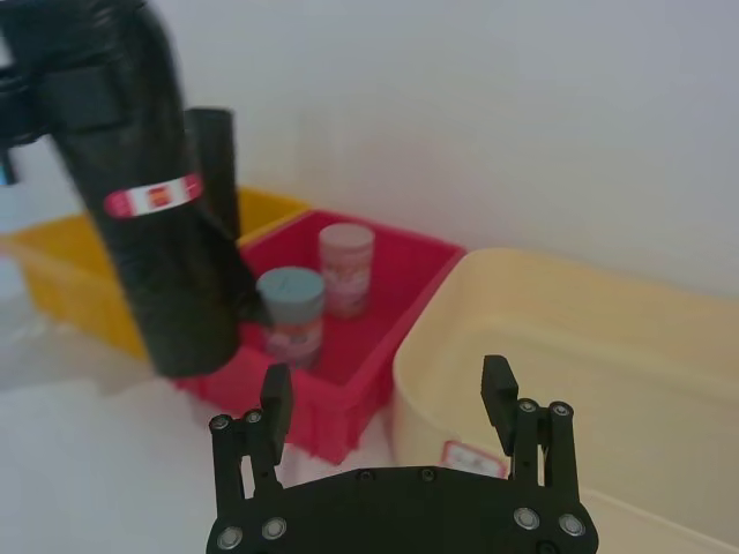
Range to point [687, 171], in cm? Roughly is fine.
Roughly 37 centimetres from the viewpoint.
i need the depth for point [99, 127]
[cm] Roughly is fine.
15 centimetres.
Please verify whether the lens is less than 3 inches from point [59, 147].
no
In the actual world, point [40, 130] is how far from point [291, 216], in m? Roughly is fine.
Approximately 0.33 metres.
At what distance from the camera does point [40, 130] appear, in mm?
Roughly 147 millimetres from the viewpoint.
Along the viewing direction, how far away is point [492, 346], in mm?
Its depth is about 412 millimetres.
